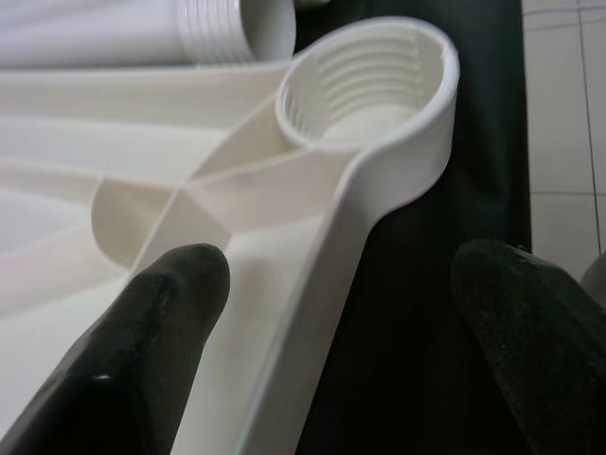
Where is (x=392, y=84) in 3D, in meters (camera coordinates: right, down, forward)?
(0.031, -0.053, 0.143)

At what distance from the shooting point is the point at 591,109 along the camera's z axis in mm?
922

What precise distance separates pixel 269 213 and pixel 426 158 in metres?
0.051

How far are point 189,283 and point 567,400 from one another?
0.227 ft

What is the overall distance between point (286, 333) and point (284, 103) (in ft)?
0.275

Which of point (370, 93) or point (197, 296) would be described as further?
point (370, 93)

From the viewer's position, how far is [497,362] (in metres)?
0.081

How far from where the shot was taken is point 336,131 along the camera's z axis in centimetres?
15.2

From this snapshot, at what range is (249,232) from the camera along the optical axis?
0.426 ft

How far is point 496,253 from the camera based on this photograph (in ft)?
0.273

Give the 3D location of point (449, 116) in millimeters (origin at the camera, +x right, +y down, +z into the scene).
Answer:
(40, -32, 110)

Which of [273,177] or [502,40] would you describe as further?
[502,40]

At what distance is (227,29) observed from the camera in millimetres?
159

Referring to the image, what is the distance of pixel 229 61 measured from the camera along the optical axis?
0.554 ft

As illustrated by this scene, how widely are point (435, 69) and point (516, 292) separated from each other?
0.083 metres

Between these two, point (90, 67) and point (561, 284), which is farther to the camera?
point (90, 67)

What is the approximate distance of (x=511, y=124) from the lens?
0.463ft

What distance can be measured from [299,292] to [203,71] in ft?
0.364

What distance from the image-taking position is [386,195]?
0.123 metres

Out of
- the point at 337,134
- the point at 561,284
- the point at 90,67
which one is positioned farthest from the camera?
the point at 90,67

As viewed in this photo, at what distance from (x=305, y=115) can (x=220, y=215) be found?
51mm

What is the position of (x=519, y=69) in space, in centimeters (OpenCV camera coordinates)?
(8.5, -6.4, 15.6)

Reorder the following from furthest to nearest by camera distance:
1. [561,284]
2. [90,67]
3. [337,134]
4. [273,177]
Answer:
[90,67], [337,134], [273,177], [561,284]
